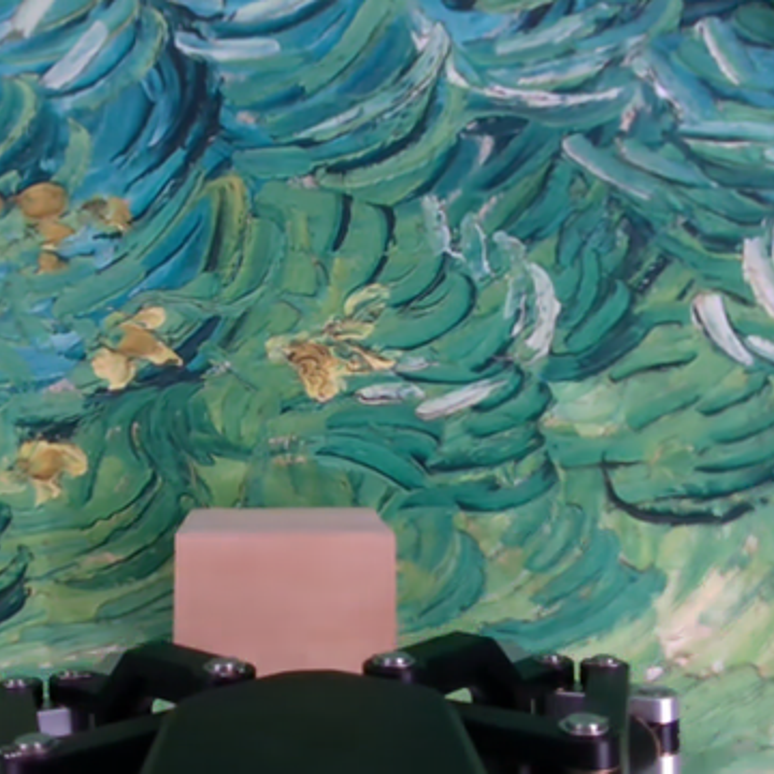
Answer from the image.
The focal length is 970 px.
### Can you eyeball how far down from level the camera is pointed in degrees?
about 82 deg

